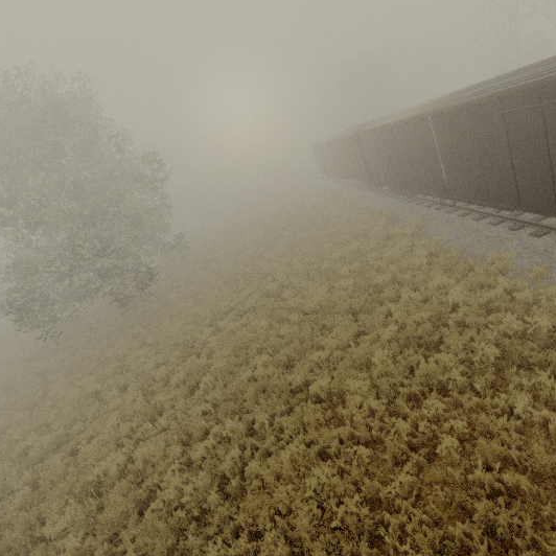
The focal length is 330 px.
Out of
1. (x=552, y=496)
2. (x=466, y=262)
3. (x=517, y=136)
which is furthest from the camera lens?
(x=466, y=262)

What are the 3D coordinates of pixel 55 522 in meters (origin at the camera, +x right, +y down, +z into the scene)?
(-5.50, 6.03, 9.00)

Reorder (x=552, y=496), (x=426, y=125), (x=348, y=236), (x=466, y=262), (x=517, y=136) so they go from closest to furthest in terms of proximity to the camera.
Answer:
(x=552, y=496)
(x=517, y=136)
(x=466, y=262)
(x=426, y=125)
(x=348, y=236)

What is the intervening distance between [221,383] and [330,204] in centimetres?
2041

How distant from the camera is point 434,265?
12.3 m

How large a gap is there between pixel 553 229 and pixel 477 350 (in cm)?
604

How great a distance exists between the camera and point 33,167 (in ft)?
66.1

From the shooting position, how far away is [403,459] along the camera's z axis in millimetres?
6601

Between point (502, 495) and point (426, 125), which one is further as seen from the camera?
point (426, 125)

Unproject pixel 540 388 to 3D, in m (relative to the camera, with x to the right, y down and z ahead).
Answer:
(5.43, 2.25, 6.85)

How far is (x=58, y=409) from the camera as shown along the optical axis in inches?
590

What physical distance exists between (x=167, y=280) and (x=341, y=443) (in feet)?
77.6

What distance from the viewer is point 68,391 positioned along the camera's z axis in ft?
51.9

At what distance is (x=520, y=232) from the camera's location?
36.6 ft

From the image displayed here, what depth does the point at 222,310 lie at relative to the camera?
55.3 ft

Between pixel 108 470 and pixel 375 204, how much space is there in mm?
20289

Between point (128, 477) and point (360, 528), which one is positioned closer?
point (360, 528)

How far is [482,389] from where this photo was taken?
7.06 m

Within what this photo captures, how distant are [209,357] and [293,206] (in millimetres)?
25766

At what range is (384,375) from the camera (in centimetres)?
857

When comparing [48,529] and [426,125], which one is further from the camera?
[426,125]

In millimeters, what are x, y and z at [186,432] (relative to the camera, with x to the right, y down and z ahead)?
(-2581, 4352, 9981)
